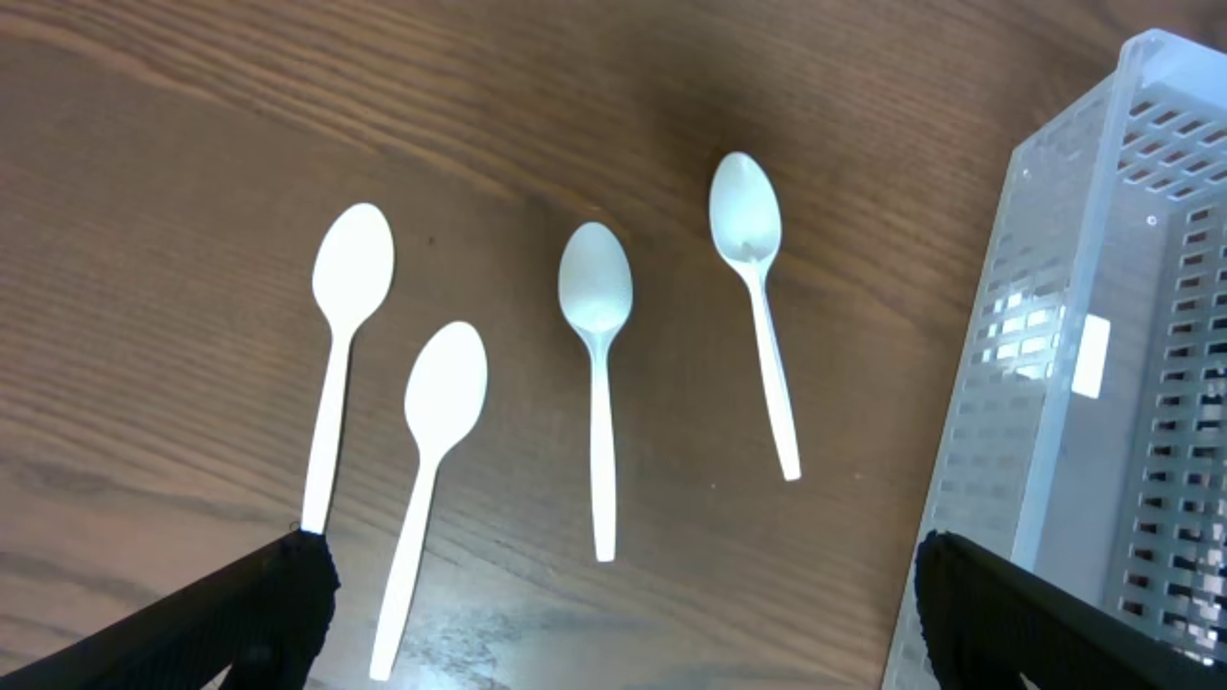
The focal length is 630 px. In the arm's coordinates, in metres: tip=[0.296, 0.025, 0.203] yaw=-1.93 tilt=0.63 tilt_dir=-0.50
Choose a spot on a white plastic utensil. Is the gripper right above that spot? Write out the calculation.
White plastic utensil: at (742, 207)
Spot straight below the gripper: (567, 486)
Offset right in the picture ≈ 0.086 m
Offset up in the picture ≈ 0.142 m
Picture right, in the arm's axes = (cos(yaw), sin(yaw)) = (cos(-1.93), sin(-1.93)) = (-0.352, -0.936)
Picture up, in the arm's axes = (-sin(yaw), cos(yaw)) = (0.936, -0.352)
Move = offset right · picture right + offset up · picture up = 0.086 · (-0.352, -0.936) + 0.142 · (0.936, -0.352) = (0.103, -0.130) m
New position = tip + move = (0.296, 0.025) + (0.103, -0.130) = (0.399, -0.105) m
Distance to move = √(0.103² + (-0.130)²) = 0.166 m
Lined up (within 0.02 m)? 0.166 ≥ 0.02, so no
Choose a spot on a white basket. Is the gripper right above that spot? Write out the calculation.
White basket: at (1080, 470)
Spot straight below the gripper: (567, 486)
Offset right in the picture ≈ 0.272 m
Offset up in the picture ≈ 0.010 m
Picture right, in the arm's axes = (cos(yaw), sin(yaw)) = (cos(-1.93), sin(-1.93)) = (-0.352, -0.936)
Picture up, in the arm's axes = (-sin(yaw), cos(yaw)) = (0.936, -0.352)
Move = offset right · picture right + offset up · picture up = 0.272 · (-0.352, -0.936) + 0.010 · (0.936, -0.352) = (-0.086, -0.258) m
New position = tip + move = (0.296, 0.025) + (-0.086, -0.258) = (0.210, -0.233) m
Distance to move = √((-0.086)² + (-0.258)²) = 0.272 m
Lined up (within 0.02 m)? 0.272 ≥ 0.02, so no
